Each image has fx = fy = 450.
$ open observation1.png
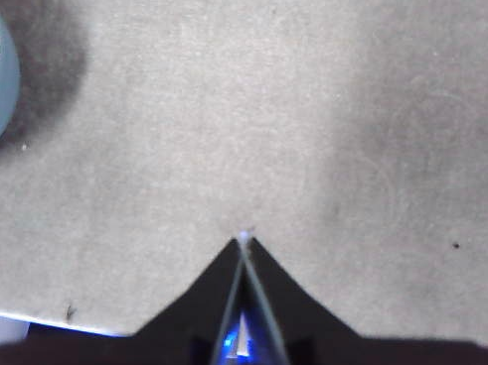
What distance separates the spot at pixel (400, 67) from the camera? Approx. 254 mm.
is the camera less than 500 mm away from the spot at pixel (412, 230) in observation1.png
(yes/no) Yes.
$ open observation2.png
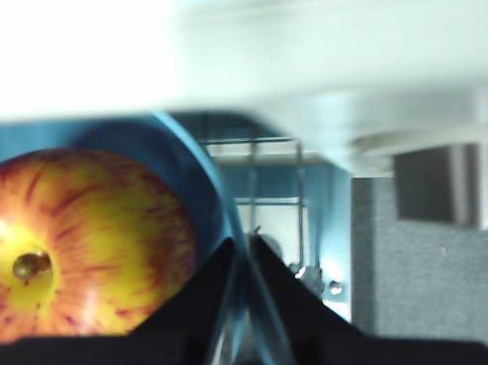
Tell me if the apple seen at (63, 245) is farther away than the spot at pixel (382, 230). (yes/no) No.
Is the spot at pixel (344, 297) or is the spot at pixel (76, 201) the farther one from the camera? The spot at pixel (344, 297).
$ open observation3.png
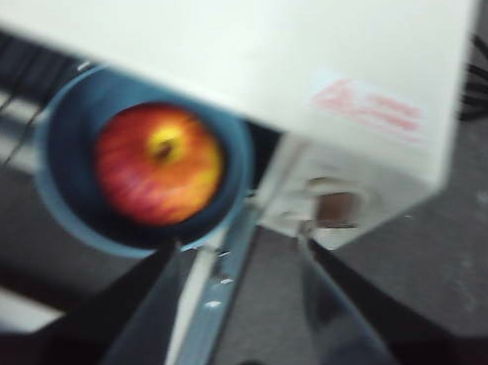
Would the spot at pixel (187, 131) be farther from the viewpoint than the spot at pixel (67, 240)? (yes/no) No.
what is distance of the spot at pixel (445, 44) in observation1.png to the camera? Approx. 254 mm.
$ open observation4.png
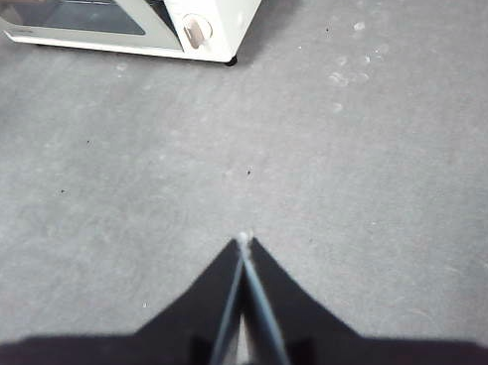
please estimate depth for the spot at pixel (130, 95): Approx. 578 mm.
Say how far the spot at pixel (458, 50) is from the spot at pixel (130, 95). Approx. 402 mm.
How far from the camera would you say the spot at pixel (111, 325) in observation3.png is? Approx. 82 mm.
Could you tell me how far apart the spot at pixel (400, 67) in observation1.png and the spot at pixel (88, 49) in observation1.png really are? Approx. 184 mm.
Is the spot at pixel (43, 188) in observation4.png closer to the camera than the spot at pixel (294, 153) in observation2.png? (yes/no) No.
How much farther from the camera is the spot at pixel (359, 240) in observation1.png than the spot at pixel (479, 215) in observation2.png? 159 mm.
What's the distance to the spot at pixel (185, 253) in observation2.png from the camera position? Approx. 127 mm.
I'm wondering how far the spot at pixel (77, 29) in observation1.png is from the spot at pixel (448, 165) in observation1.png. Approx. 229 mm.
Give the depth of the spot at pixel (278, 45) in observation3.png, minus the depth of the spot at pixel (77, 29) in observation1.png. -61 mm.
